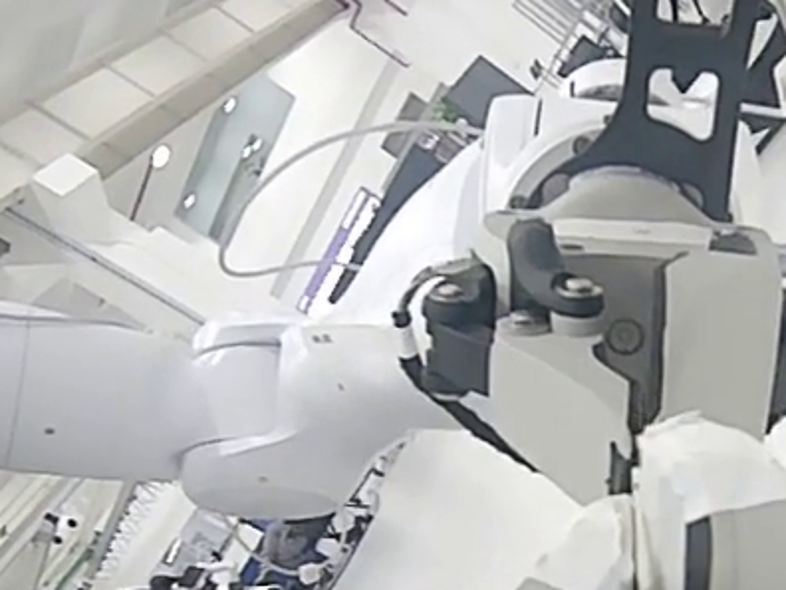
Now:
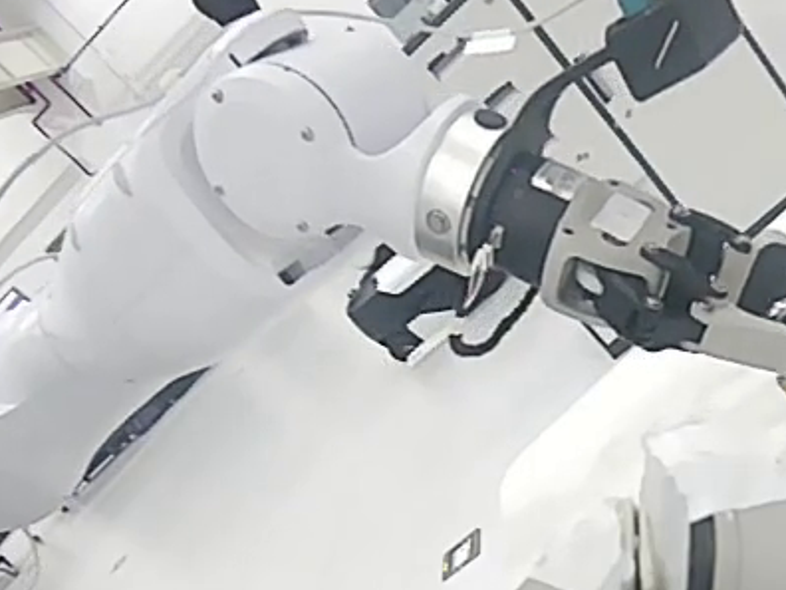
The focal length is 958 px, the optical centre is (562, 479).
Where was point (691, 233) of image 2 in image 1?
moved
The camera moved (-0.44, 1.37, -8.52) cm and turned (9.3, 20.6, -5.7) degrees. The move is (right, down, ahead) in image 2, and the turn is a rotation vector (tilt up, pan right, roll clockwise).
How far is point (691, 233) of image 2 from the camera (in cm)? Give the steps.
In image 1: it moved, so can't triangulate
Depth by eye ~ 44.6 cm
